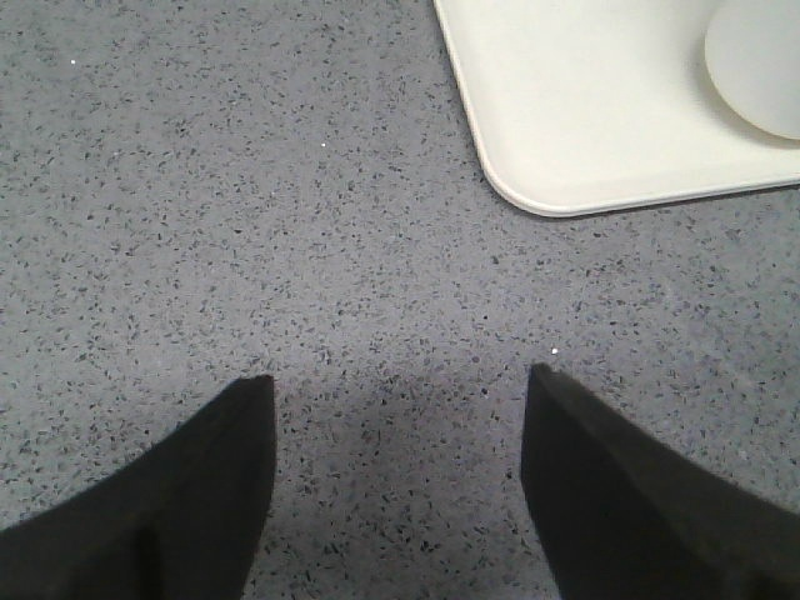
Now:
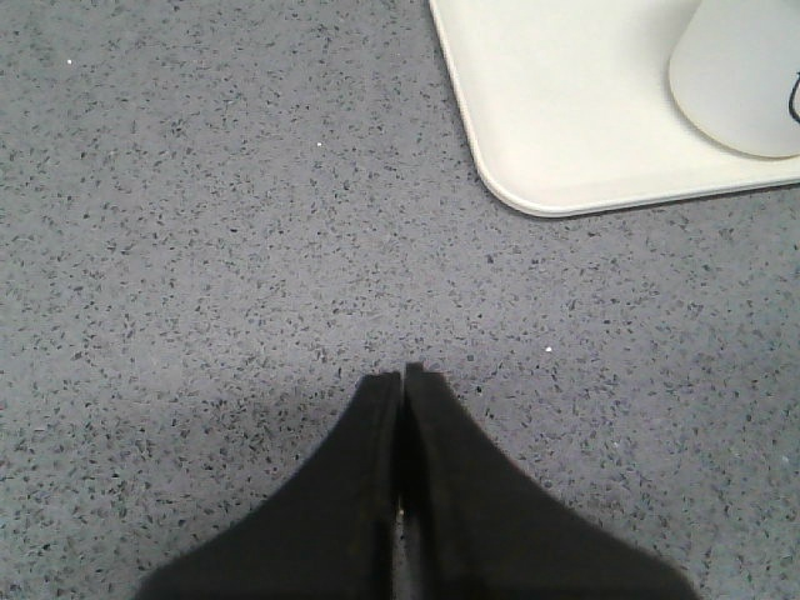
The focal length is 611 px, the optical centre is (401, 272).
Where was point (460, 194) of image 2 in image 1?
[465, 194]
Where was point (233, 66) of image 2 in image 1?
[237, 66]
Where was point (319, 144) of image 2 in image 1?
[323, 144]
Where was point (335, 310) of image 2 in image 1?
[340, 311]
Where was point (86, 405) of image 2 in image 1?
[91, 407]
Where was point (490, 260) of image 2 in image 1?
[495, 261]
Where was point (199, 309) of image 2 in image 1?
[203, 310]
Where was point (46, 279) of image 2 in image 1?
[50, 280]
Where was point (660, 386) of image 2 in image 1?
[667, 388]
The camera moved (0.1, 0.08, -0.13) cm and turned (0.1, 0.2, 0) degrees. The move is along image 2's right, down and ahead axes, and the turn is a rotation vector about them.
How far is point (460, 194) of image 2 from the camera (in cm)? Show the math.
Same point in image 1: (465, 194)
Lens distortion: small
Without the rotation = (465, 194) rotated by (-0.1, -0.2, 0) degrees = (463, 195)
Disparity in x = 463 - 460 = 3 px, too small to triangulate
Depth by eye ≈ 28.9 cm
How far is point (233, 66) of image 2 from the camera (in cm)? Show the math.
Same point in image 1: (237, 66)
Lens distortion: small
Without the rotation = (237, 66) rotated by (-0.1, -0.2, 0) degrees = (235, 67)
Disparity in x = 235 - 233 = 2 px, too small to triangulate
Depth by eye ≈ 31.5 cm
